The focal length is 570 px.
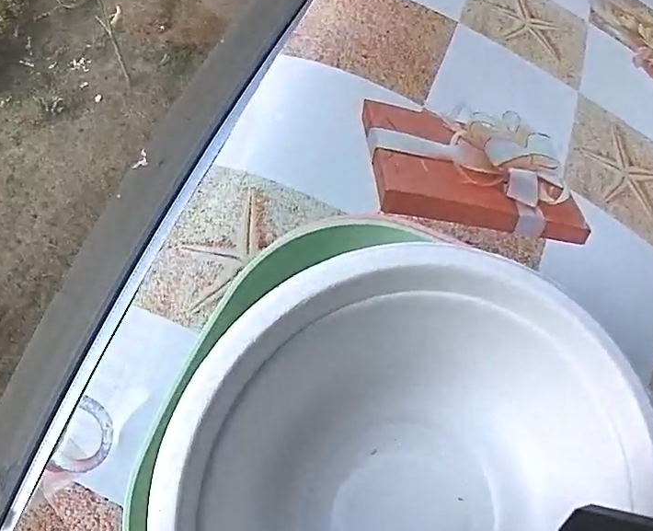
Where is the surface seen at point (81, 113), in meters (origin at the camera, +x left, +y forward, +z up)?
(0.435, 0.965, 0.304)

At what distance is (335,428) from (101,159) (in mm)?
906

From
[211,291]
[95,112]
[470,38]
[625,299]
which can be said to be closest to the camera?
[211,291]

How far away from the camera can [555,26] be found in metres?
0.269

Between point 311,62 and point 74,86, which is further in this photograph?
point 74,86

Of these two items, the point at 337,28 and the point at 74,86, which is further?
the point at 74,86

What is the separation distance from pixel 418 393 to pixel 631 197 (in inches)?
6.27

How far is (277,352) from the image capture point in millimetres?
142

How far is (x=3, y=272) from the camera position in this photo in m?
0.834

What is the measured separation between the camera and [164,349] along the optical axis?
0.183 m

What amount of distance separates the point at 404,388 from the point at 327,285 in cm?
3.8

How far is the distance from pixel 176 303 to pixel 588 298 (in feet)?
0.525

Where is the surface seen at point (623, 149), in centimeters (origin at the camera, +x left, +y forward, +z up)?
(-14.4, 24.5, 6.4)

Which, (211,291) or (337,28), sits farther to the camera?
(337,28)

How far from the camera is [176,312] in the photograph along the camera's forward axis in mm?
187

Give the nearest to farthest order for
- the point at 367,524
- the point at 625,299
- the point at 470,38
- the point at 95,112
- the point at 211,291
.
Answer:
the point at 367,524
the point at 211,291
the point at 625,299
the point at 470,38
the point at 95,112

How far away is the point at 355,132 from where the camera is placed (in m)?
0.222

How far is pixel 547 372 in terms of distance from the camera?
15.0 cm

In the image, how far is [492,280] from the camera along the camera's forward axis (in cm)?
14.5

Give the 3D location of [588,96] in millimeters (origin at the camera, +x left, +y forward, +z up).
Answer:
(-131, 254, 90)

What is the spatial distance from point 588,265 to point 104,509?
0.208m

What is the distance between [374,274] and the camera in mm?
144

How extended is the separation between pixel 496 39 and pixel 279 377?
0.206 metres
